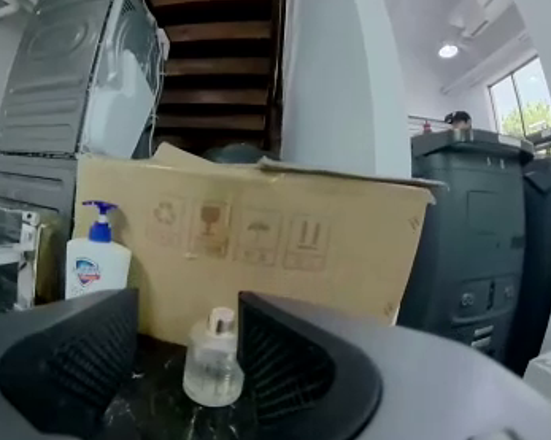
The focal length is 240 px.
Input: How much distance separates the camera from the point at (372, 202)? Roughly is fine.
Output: 31 cm
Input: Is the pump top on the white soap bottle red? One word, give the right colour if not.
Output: Blue
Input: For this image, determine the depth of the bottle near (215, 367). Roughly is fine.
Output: 22 cm
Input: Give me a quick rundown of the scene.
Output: A gripper with black jaws is around a small clear bottle, with a big cardboard box right behind it. A white pump bottle stands to the left, and a large dark plastic bin is on the right. There are slatted dark steps or shelves in the back and a bright window at the upper right.
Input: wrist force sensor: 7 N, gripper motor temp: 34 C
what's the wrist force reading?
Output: The wrist force sensor reads 7 N.
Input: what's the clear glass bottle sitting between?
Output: The two black gripper jaws
